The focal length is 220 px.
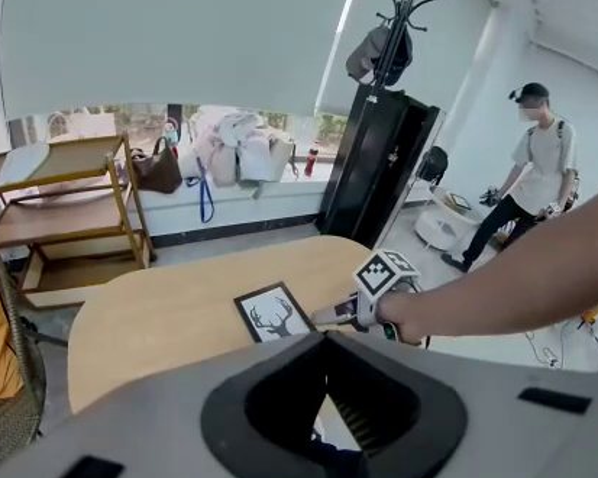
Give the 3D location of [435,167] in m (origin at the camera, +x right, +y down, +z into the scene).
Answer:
(1.387, -0.725, 1.907)

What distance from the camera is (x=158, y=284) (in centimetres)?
55.0

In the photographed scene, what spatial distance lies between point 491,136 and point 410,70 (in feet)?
4.82

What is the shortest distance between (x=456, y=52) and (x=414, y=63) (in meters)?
0.66

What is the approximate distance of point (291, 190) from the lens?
1352 mm

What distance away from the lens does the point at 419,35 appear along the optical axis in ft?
3.49

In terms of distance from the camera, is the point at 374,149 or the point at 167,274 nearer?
the point at 167,274

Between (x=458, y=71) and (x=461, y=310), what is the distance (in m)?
2.50

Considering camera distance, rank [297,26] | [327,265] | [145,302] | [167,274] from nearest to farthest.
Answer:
[145,302] → [167,274] → [327,265] → [297,26]

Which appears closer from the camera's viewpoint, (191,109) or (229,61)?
(229,61)

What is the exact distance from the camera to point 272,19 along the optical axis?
0.79 m

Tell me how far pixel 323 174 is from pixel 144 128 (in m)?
1.14

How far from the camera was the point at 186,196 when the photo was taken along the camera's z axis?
105.0 centimetres

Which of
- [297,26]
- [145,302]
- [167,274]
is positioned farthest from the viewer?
[297,26]

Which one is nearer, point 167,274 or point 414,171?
point 167,274

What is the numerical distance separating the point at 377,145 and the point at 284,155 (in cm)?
50.5

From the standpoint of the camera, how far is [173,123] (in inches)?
36.82

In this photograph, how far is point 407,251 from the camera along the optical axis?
1.69 m

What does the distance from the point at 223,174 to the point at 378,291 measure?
0.99 m

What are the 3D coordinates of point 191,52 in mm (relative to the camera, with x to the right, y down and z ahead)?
(-521, -845, 767)

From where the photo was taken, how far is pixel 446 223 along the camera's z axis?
1.79 m

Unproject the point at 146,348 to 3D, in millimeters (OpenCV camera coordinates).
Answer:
(-343, 248, 423)

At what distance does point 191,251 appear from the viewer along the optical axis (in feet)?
4.02
